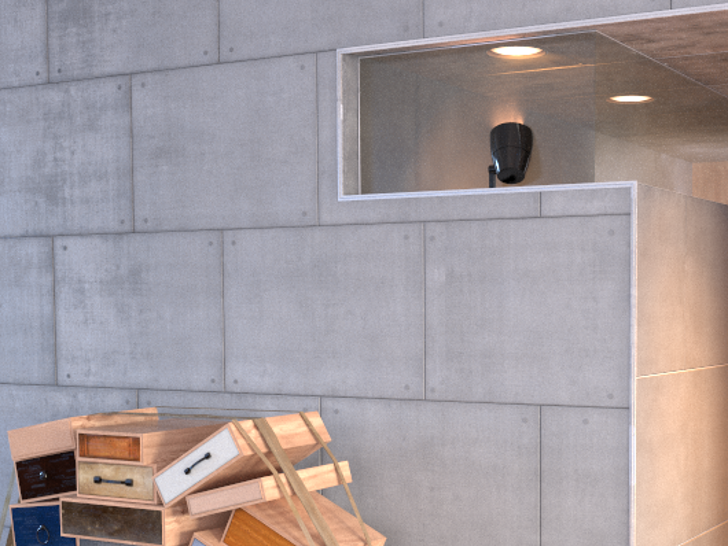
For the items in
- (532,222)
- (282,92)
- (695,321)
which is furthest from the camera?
(282,92)

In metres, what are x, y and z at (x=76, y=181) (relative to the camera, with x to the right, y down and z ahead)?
(-1.30, -0.40, 5.81)

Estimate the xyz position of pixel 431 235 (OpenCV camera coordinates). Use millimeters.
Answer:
(264, -146, 4748)

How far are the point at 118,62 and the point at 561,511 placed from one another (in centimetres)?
284

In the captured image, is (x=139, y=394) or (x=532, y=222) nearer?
(x=532, y=222)

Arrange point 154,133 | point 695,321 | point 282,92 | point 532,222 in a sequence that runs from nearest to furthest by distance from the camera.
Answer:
point 532,222 < point 695,321 < point 282,92 < point 154,133

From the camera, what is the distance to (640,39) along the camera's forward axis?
4.64 metres

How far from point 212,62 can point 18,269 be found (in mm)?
1469

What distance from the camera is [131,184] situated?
562 cm

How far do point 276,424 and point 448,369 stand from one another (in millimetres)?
701

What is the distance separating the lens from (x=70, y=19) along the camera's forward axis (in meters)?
5.83

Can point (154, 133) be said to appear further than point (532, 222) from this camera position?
Yes

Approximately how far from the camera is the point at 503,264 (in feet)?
15.0

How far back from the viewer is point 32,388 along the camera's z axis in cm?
596

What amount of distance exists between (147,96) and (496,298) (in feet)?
6.36

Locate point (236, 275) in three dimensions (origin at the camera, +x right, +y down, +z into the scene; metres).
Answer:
(-0.53, 0.01, 5.28)

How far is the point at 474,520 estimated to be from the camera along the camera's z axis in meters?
4.61

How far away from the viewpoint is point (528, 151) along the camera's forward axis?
15.1 feet

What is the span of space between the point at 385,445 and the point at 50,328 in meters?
1.90

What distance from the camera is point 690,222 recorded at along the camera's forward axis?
4791 millimetres

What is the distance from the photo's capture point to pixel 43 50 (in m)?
5.93

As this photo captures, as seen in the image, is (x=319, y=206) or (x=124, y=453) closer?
(x=124, y=453)

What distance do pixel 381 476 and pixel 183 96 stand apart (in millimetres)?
1870
